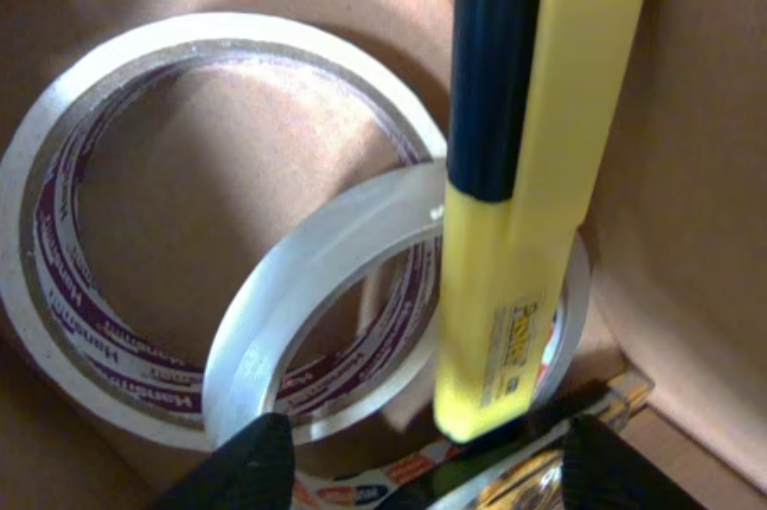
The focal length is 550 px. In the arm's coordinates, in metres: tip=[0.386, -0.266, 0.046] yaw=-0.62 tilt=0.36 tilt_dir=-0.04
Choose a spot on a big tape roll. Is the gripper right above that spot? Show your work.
Big tape roll: pixel (128, 382)
Going straight down, the gripper lands at: (373, 354)
Gap right in the image ≈ -0.053 m
Gap up in the image ≈ -0.001 m
Image right, in the arm's axes = (cos(yaw), sin(yaw)) = (cos(-0.62), sin(-0.62)) = (0.814, -0.581)
Image up, in the arm's axes = (-sin(yaw), cos(yaw)) = (0.581, 0.814)
Move = gap right × image right + gap up × image up = -0.053 × (0.814, -0.581) + (-0.001) × (0.581, 0.814) = (-0.044, 0.030) m
Target = tip + move = (0.386, -0.266) + (-0.044, 0.030) = (0.342, -0.236) m
Distance to move = √((-0.044)² + 0.030²) = 0.053 m
Lined up (within 0.02 m)? 0.053 ≥ 0.02, so no
